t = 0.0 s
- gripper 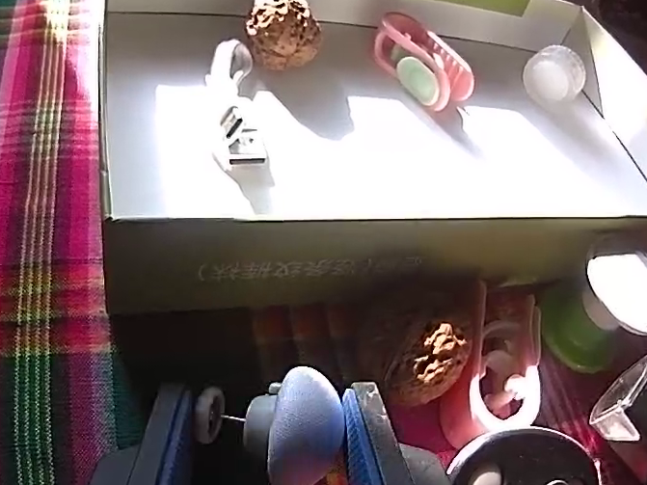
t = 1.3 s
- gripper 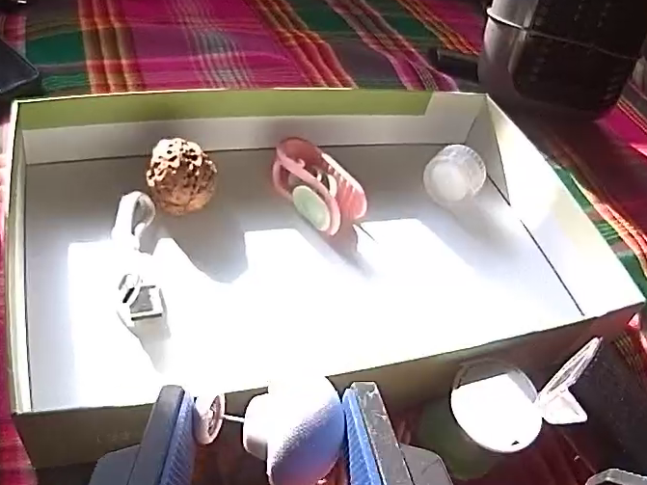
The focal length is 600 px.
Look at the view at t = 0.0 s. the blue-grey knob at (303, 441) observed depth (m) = 0.108
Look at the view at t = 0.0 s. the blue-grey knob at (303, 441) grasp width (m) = 0.020
